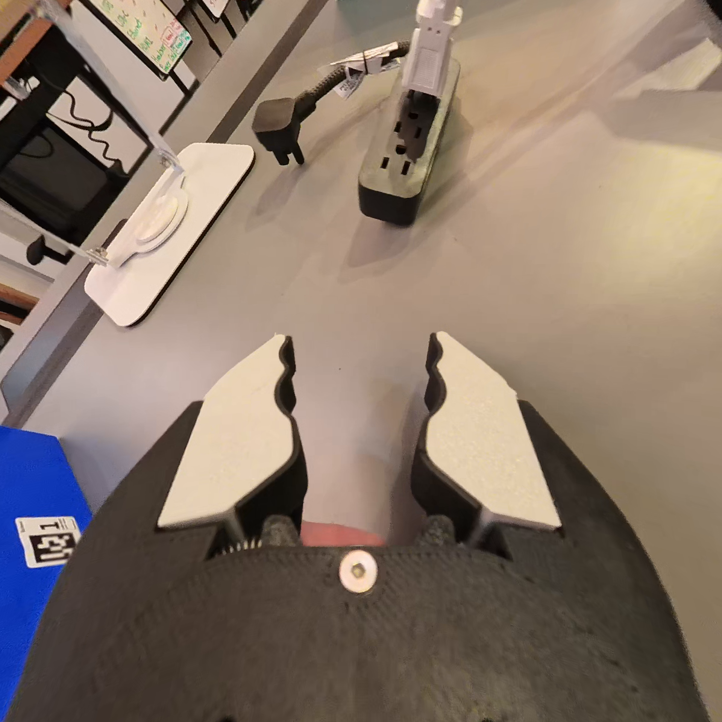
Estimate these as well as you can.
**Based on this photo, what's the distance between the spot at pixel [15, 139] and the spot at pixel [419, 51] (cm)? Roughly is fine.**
158

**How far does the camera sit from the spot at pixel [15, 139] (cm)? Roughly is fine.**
102

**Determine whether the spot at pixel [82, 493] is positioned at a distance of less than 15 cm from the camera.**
No.

